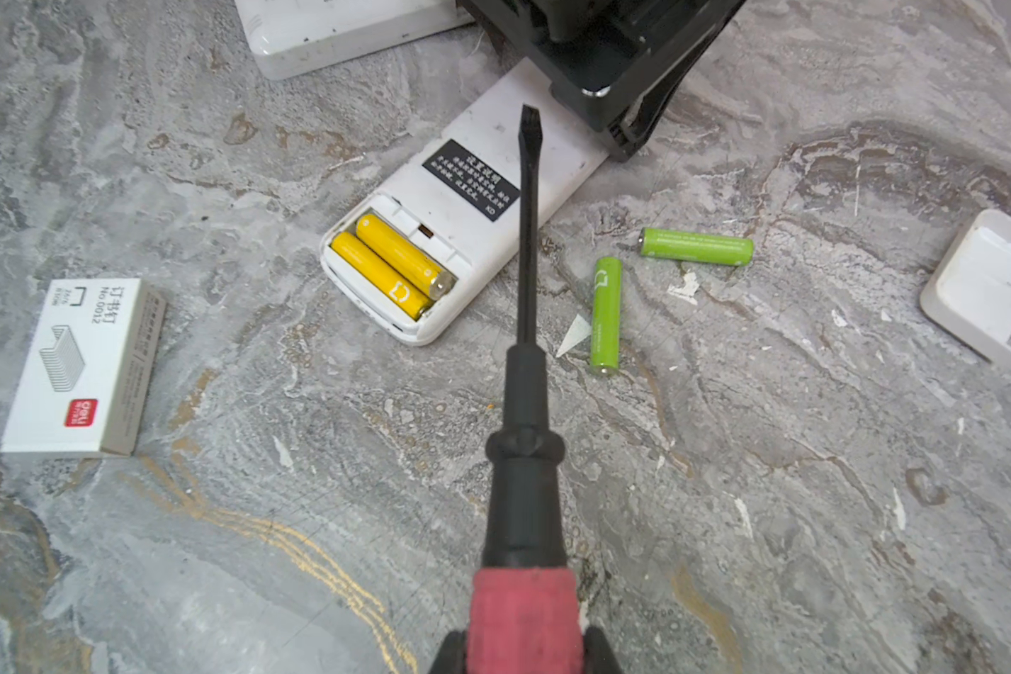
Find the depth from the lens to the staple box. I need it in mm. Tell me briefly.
About 157 mm from the camera.
